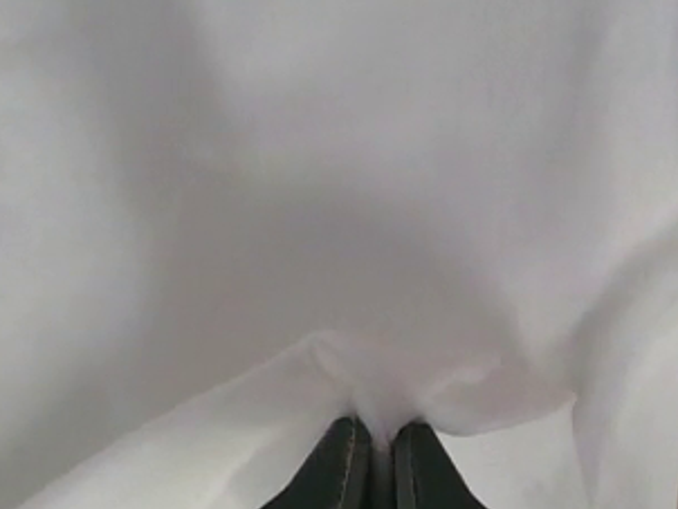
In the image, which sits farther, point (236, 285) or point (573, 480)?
point (573, 480)

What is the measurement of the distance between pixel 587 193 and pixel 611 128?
1.6cm

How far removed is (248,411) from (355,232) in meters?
0.05

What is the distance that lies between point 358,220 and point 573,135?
0.169 feet

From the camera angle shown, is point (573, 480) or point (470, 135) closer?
point (470, 135)

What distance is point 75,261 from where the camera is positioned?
0.20 m

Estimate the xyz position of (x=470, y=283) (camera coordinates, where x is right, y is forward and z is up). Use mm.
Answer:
(31, 207, -7)

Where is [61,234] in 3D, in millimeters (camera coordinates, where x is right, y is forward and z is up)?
(-59, 192, 4)

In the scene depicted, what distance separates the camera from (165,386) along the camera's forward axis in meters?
0.21

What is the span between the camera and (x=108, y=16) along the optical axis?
17.5 centimetres

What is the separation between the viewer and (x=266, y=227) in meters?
0.20

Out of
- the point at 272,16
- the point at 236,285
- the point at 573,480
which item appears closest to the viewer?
the point at 272,16

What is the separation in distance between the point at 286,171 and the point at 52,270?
0.06 m

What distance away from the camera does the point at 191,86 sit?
0.18m

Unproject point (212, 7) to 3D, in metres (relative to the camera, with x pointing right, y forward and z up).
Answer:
(-0.024, 0.177, 0.048)

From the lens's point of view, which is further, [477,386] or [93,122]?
[477,386]

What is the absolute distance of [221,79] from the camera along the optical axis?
182 mm

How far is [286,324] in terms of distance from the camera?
0.21 metres

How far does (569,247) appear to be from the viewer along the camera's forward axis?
206 mm

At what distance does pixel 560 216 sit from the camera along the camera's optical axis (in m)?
0.20

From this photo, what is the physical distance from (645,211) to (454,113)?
5.4cm

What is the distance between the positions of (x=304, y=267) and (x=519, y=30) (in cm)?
6.9

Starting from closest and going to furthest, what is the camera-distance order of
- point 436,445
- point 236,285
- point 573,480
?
point 436,445, point 236,285, point 573,480
